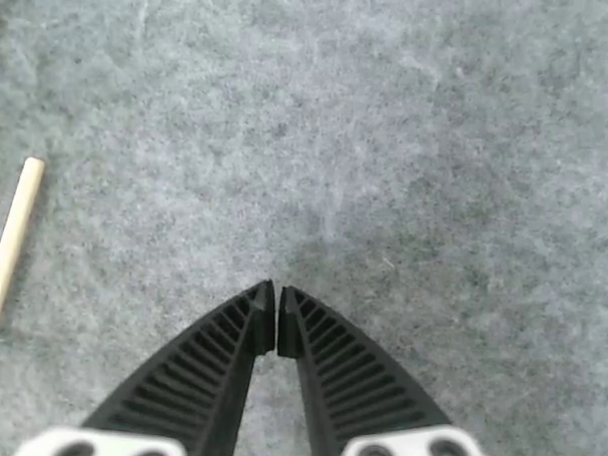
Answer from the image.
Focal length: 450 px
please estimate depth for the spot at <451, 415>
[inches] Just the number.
5.3

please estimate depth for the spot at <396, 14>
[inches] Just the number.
6.1

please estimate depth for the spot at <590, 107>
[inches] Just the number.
5.7

